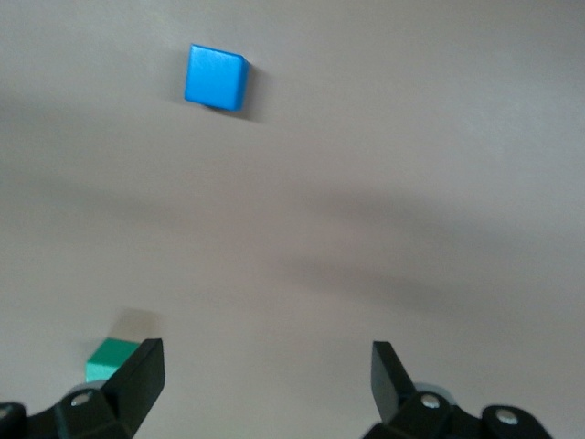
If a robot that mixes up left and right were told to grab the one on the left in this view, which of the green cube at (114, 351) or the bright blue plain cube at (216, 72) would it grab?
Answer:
the bright blue plain cube
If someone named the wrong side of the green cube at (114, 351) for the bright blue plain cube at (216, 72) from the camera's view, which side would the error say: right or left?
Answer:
left
